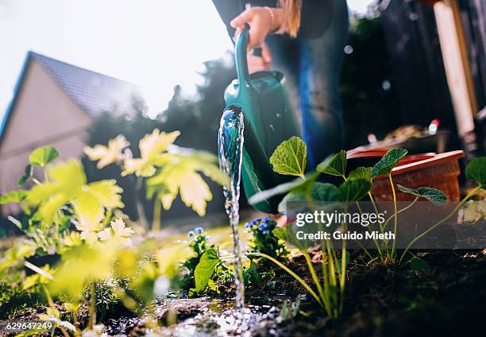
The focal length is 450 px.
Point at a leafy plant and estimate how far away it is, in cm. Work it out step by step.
Pixel: (313, 195)
Edge pixels: (302, 141), (332, 315)
Apparent size = √((332 − 302)² + (315 − 141)²) = 177 px
Actual size ≈ 22.0 cm
Distance = focal length × actual size ÷ apparent size = 450 × 22.0 ÷ 177 = 55.9 cm
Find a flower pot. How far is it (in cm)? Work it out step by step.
Pixel: (422, 177)
Edge pixels: (372, 189), (459, 168)
Apparent size = √((459 − 372)² + (189 − 168)²) = 89 px
Actual size ≈ 15.8 cm
Distance = focal length × actual size ÷ apparent size = 450 × 15.8 ÷ 89 = 79.9 cm
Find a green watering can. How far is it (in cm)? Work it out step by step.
Pixel: (261, 123)
Edge pixels: (247, 25), (269, 212)
Apparent size = √((269 − 247)² + (212 − 25)²) = 188 px
Actual size ≈ 38.4 cm
Distance = focal length × actual size ÷ apparent size = 450 × 38.4 ÷ 188 = 91.9 cm
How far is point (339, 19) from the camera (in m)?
1.183
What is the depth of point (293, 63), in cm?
122.1
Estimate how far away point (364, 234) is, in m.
0.730
